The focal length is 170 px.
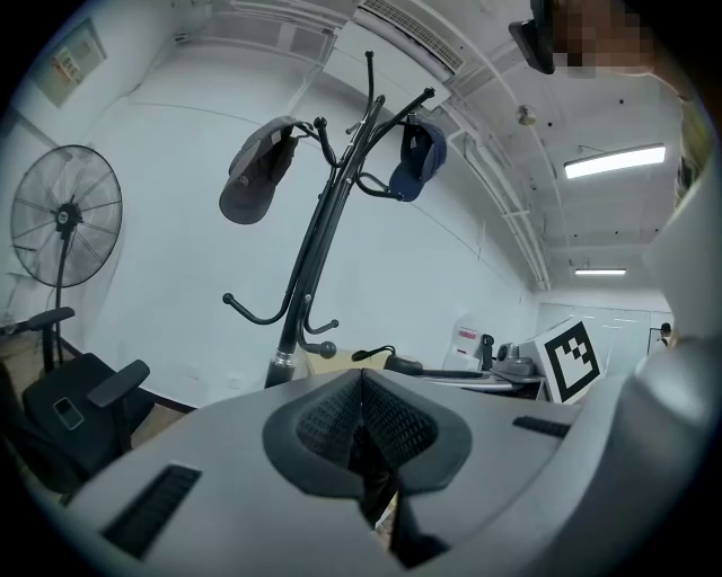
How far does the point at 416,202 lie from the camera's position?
179.3 centimetres

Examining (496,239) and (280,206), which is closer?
(280,206)

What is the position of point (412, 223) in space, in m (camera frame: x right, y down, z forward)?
(0.545, -0.695, 1.755)

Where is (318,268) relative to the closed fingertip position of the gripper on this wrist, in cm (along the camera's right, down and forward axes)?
(-9.9, -9.3, 23.9)

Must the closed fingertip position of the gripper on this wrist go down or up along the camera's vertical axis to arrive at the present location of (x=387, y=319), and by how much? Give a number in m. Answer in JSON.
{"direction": "down", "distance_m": 0.254}

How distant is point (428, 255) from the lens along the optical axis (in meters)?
1.886

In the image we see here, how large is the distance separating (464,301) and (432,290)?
2.621 feet

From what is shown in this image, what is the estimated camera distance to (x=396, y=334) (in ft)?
5.476

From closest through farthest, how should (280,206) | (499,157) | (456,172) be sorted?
(280,206) < (499,157) < (456,172)

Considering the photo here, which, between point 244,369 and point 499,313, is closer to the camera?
point 244,369

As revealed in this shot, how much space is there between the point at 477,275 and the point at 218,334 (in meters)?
3.310

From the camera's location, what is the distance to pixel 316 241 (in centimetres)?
35.3

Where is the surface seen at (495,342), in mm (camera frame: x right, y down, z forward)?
(2926, 1200, 3095)

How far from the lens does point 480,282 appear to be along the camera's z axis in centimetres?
256.6

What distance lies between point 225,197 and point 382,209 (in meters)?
1.503

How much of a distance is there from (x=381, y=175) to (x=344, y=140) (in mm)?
490

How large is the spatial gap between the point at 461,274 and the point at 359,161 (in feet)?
7.851

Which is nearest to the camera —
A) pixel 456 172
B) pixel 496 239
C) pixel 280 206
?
pixel 280 206

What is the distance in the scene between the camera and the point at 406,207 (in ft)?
5.620

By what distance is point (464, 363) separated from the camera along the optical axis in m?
1.990

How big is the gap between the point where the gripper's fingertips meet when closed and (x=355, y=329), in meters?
1.354

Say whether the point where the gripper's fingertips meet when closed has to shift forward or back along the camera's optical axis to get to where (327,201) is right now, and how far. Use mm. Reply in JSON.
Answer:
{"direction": "forward", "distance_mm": 255}

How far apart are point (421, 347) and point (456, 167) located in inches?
101.28

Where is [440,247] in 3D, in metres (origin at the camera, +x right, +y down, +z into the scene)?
(0.984, -0.506, 2.009)

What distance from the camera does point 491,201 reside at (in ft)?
7.643

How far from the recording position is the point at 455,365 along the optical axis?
2066 millimetres

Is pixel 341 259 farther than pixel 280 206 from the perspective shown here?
Yes
